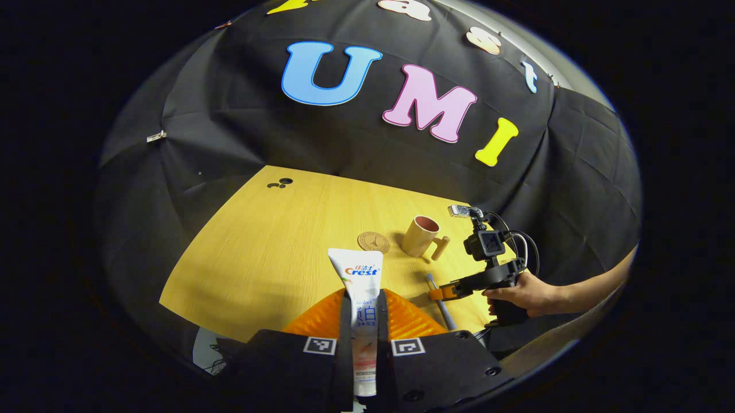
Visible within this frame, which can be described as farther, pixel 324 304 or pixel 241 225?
pixel 241 225

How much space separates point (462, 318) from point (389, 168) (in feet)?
2.268

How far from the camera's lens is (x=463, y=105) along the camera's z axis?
562 millimetres

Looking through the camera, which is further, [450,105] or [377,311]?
[450,105]

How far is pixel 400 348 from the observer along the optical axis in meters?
0.058

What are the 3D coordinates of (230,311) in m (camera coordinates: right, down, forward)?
(-0.236, 0.197, 0.205)

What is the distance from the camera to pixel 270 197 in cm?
53.6

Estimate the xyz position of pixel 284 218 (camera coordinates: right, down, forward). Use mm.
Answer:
(-228, 25, 472)

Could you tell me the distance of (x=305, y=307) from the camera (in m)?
0.274

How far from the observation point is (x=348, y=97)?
522 millimetres

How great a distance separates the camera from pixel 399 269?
42.7cm

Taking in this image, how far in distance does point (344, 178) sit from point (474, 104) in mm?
710

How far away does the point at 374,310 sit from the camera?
4.21 inches

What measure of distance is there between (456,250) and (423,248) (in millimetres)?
183

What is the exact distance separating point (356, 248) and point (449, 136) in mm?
637

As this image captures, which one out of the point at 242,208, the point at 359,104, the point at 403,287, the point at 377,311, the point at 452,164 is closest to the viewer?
the point at 377,311

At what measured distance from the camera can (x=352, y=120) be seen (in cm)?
59.9
